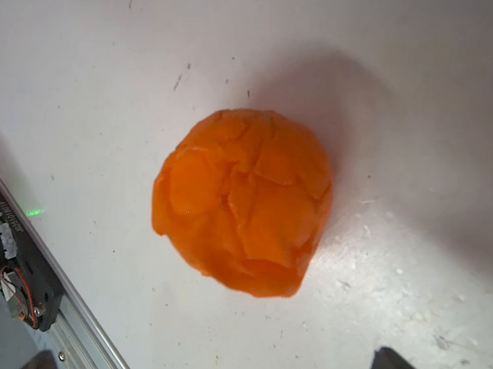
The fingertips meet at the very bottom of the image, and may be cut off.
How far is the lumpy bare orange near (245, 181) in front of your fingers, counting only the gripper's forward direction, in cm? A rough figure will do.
About 3 centimeters along the axis.
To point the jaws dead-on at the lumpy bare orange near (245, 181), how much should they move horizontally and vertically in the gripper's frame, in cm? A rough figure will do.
Go 1 centimeter right and 4 centimeters up.
